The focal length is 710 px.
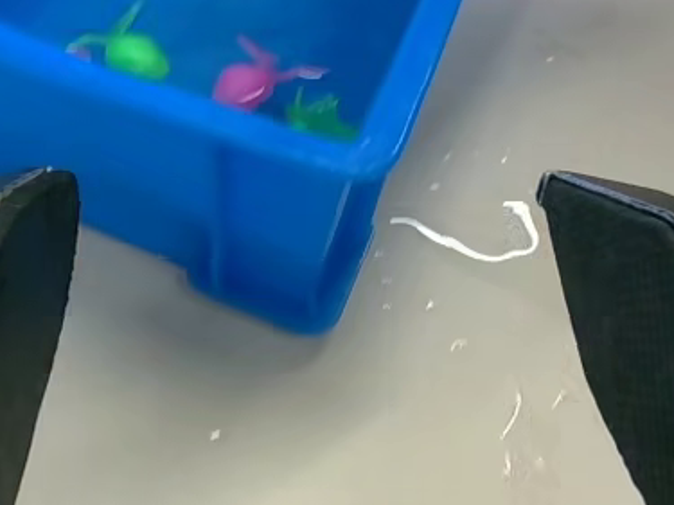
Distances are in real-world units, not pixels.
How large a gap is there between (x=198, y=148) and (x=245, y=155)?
0.012 meters

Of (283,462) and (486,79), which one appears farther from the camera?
(486,79)

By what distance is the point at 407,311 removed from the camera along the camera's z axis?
0.218 metres

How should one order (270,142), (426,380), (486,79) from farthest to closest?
(486,79), (426,380), (270,142)

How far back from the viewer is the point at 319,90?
0.257 meters

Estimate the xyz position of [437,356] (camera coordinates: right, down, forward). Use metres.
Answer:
(0.029, 0.030, 0.211)

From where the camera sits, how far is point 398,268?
0.226m

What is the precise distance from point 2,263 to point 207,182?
109 millimetres

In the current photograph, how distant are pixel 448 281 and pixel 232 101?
9.4 centimetres

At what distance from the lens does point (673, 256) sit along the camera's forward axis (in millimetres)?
73

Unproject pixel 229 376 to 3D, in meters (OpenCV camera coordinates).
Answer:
(-0.030, 0.034, 0.198)

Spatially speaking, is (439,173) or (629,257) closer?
(629,257)

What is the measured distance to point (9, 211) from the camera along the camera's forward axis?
7.1 centimetres

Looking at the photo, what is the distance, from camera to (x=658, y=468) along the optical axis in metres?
0.077

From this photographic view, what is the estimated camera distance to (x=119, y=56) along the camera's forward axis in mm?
236

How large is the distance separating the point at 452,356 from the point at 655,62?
180mm

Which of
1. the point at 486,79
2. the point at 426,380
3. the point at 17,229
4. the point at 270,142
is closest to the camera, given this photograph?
the point at 17,229

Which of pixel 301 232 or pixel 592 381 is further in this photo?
pixel 301 232

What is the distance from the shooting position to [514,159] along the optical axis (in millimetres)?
263

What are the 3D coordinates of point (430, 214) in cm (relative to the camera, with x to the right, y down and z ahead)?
(3.1, -1.3, 24.1)

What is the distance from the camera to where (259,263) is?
19.7 centimetres

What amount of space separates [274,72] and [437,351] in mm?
116
